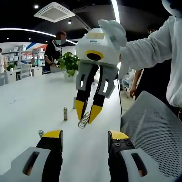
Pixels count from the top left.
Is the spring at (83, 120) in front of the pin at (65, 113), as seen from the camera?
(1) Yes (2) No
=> 1
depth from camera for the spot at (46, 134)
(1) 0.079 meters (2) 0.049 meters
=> 1
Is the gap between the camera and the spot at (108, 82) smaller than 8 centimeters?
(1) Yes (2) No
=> 2
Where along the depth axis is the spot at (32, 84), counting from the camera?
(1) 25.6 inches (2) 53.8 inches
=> 1
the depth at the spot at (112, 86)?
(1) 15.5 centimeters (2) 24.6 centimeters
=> 1
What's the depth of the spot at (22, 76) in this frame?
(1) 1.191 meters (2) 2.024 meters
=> 2
